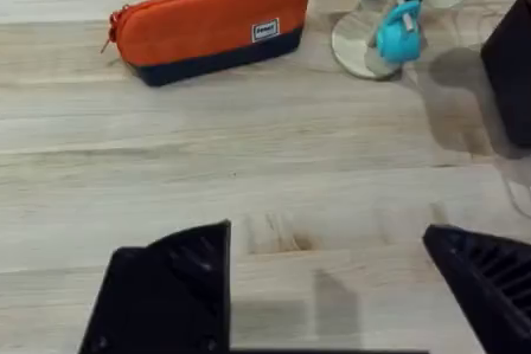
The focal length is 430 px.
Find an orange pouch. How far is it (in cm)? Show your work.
Location: (210, 29)
Edges: (118, 51), (307, 6)
Size in pixels = √((307 - 118)² + (51 - 6)²) = 194 px
True size ≈ 23.3 cm
Depth = focal length × true size / size in pixels = 430 × 23.3 / 194 = 51.6 cm
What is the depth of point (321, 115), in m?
0.543
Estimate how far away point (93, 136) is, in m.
0.521
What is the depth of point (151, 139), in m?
0.523
